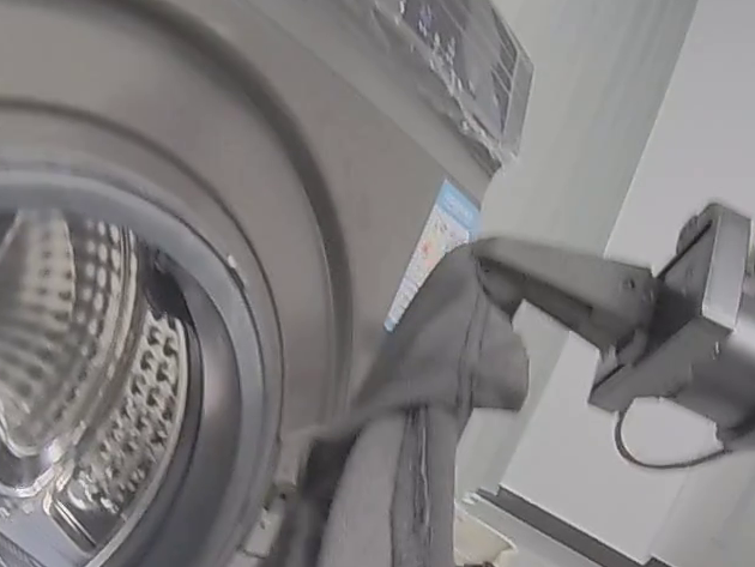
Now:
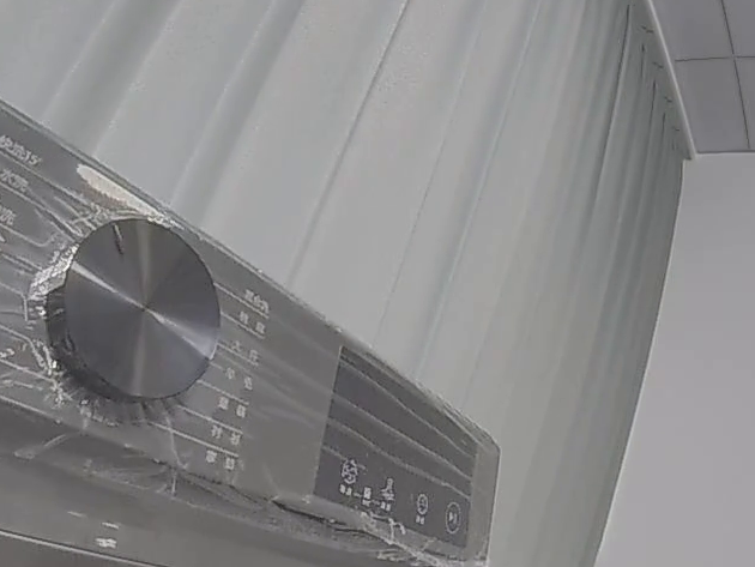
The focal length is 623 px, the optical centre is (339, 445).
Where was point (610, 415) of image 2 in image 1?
[610, 170]
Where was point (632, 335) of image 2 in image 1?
[641, 94]
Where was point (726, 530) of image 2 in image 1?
hidden
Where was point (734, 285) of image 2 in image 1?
[751, 64]
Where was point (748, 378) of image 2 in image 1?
[752, 157]
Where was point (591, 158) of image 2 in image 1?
out of view
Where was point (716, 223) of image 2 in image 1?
out of view
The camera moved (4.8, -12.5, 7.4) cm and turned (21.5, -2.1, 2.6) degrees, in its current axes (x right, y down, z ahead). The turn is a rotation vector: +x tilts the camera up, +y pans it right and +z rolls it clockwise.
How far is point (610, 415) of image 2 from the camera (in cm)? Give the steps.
Match in image 1: (610, 170)
Lens distortion: too large to triangulate
Depth ≈ 227.1 cm
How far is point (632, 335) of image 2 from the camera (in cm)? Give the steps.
Match in image 1: (641, 94)
Lens distortion: too large to triangulate
Depth ≈ 232.1 cm
